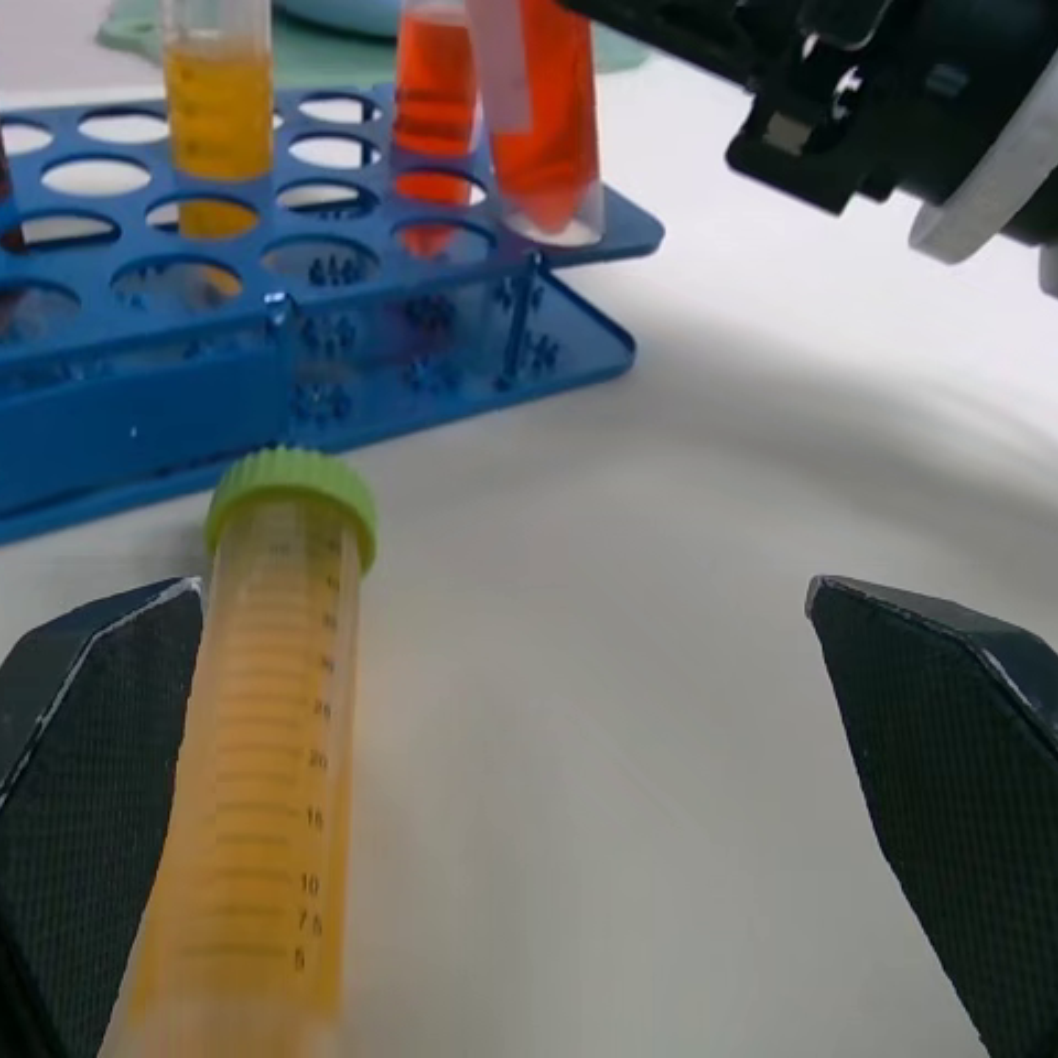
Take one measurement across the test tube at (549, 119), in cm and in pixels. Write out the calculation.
True size ≈ 2.7 cm
Opposite edges: (487, 126), (595, 115)
Size in the image = √((595 − 487)² + (126 − 115)²) = 109 px
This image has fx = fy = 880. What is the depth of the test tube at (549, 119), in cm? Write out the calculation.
Distance = focal length × true size ÷ size in the image = 880 × 2.7 ÷ 109 = 21.8 cm
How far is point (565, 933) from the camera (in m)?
0.138
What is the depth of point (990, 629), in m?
0.075
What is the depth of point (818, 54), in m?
0.160
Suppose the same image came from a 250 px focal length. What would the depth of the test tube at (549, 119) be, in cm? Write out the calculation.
Distance = focal length × true size ÷ size in the image = 250 × 2.7 ÷ 109 = 6.2 cm
